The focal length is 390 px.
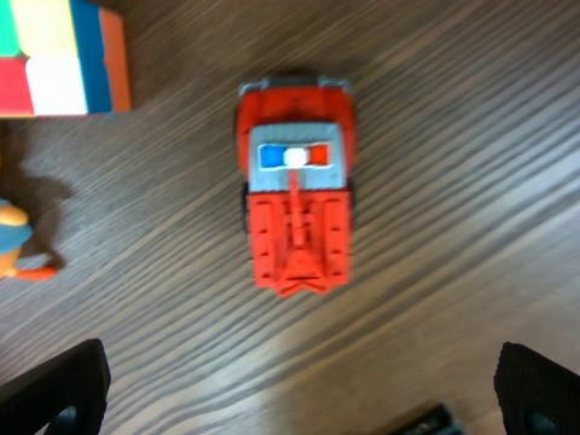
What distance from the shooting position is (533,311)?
26.4cm

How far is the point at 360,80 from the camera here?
0.220 metres

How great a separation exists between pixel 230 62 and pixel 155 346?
0.643ft

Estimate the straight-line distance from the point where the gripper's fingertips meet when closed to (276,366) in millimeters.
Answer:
200

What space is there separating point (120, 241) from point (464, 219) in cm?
22.0

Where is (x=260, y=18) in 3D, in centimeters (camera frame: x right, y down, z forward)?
(-1.6, -10.8, 21.1)

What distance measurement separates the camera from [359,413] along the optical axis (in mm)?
294

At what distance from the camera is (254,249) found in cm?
18.1

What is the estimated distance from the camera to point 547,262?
9.92 inches

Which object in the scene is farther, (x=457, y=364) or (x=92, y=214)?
(x=457, y=364)

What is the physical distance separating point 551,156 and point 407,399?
0.643 feet

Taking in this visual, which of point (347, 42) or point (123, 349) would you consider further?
point (123, 349)

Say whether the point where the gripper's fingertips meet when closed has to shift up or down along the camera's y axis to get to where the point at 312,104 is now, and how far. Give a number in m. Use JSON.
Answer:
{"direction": "up", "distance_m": 0.087}

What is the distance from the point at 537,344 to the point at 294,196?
0.744 ft

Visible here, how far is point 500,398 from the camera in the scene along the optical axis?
0.301 feet

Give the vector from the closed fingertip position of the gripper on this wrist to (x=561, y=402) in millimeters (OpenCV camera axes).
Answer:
(46, 0, -25)

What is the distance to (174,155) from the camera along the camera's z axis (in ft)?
0.773

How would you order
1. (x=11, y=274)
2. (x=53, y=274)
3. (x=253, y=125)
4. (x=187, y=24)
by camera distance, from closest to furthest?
1. (x=253, y=125)
2. (x=187, y=24)
3. (x=11, y=274)
4. (x=53, y=274)

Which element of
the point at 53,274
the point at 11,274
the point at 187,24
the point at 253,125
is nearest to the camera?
the point at 253,125

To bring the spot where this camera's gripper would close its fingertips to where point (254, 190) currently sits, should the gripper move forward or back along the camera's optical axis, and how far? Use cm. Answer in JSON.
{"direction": "forward", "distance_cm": 7.7}

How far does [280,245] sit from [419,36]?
5.51 inches

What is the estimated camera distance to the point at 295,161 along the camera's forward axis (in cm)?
16.2

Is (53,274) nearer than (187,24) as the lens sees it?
No

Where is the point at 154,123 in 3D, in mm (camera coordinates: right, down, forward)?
(-79, -54, 230)

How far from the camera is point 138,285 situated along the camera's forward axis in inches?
10.36

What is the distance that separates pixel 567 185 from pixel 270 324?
21.2 cm

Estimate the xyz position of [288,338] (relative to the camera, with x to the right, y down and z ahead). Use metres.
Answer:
(-0.001, 0.085, 0.274)
